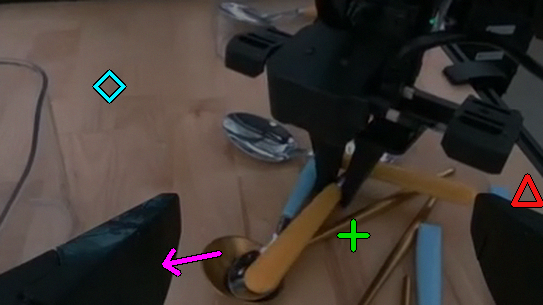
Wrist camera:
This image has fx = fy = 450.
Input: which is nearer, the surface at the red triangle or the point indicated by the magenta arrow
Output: The point indicated by the magenta arrow.
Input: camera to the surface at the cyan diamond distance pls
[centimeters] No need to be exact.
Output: 42cm.
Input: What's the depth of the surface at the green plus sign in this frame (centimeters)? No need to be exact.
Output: 30cm.
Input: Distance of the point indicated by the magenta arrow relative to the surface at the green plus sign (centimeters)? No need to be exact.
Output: 22cm.
